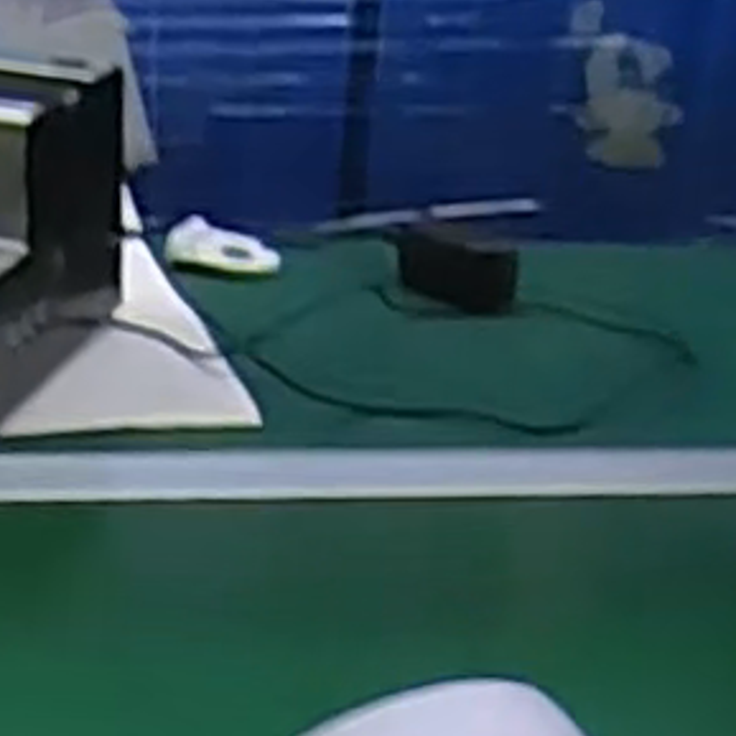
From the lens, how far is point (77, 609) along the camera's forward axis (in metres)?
1.32

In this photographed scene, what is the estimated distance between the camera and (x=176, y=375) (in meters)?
0.92

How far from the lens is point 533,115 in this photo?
130.5 centimetres

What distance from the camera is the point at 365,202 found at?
4.221 feet

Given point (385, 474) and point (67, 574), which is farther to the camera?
point (67, 574)

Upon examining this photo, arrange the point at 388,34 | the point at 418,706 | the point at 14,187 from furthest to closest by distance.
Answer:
the point at 388,34 → the point at 14,187 → the point at 418,706

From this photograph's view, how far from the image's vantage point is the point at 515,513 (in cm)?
136.9

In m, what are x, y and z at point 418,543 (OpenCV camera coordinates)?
(0.041, 0.143, 1.363)

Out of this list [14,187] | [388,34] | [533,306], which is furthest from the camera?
[388,34]

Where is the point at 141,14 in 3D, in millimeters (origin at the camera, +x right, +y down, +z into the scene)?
(-156, -242, 1197)

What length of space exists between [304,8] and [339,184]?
130 millimetres

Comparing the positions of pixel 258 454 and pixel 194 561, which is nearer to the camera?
pixel 258 454

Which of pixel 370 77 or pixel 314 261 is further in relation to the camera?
pixel 370 77

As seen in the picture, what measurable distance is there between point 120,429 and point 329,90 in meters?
0.46

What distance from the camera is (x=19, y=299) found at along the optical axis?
0.85 metres

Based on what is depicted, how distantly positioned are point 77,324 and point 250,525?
16.06 inches

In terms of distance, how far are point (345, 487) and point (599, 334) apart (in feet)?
0.84

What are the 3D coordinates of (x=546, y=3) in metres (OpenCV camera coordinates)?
(0.132, -0.267, 1.278)

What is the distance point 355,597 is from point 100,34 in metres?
0.48

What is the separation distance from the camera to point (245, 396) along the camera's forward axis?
0.89 m

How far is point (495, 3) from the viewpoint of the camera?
4.158ft

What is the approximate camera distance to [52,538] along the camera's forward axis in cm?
131.0

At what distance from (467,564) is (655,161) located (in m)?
0.35
